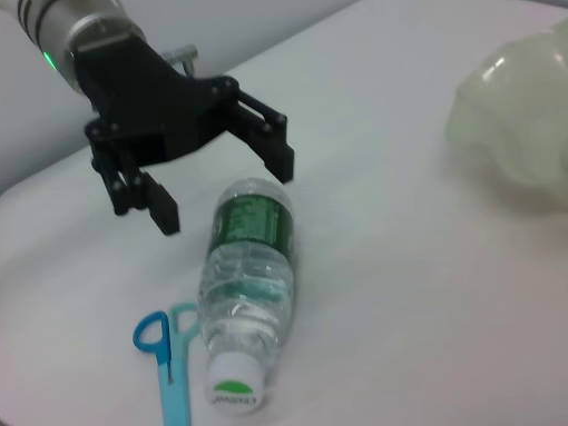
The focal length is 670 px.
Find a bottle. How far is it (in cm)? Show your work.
Position in the image: (245, 303)
Edge pixels: (199, 296), (293, 296)
Size in the image = 293 - 199 = 94 px
Real size ≈ 5.8 cm
Depth = focal length × real size / size in the image = 670 × 5.8 / 94 = 41.3 cm
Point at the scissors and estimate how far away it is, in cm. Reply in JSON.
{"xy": [170, 348], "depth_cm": 45.8}
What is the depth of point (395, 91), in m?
0.641
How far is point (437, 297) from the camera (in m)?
0.406
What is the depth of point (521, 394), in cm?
33.3
